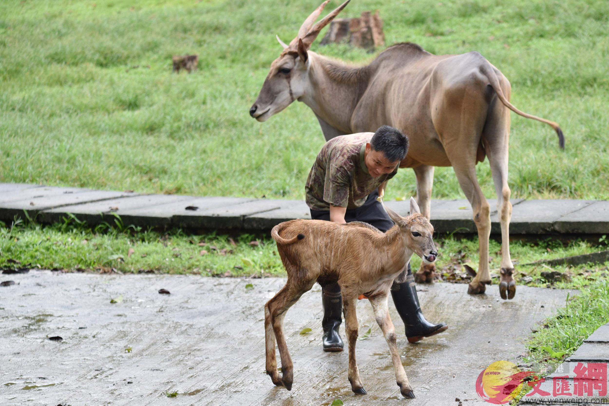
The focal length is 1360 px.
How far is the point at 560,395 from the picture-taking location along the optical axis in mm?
5914

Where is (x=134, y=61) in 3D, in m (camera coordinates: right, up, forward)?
(-3.91, 3.25, 31.17)

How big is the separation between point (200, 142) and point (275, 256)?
810 centimetres

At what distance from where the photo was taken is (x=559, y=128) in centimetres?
1029

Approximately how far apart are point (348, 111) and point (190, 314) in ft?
13.1

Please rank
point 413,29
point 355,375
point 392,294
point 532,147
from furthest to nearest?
point 413,29 → point 532,147 → point 392,294 → point 355,375

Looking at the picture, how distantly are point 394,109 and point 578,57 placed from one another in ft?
37.7

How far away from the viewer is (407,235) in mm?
7066

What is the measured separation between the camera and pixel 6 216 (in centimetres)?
1523

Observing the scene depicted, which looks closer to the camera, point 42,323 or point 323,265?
point 323,265

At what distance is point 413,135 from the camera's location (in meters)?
11.5

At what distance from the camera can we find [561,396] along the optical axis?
589 centimetres

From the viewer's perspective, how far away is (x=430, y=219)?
520 inches

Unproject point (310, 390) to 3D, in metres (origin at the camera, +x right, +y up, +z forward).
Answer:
(0.04, -1.03, 7.49)

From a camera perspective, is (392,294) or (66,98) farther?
(66,98)

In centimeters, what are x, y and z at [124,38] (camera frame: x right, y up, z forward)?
(-442, 405, 3337)

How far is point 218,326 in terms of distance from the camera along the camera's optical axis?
977 cm

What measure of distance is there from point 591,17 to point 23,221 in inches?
618

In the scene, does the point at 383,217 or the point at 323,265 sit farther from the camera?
the point at 383,217

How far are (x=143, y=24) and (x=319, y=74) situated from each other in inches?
900

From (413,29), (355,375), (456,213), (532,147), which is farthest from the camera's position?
(413,29)

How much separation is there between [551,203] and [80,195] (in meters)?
5.90

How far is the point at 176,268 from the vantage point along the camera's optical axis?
41.7ft
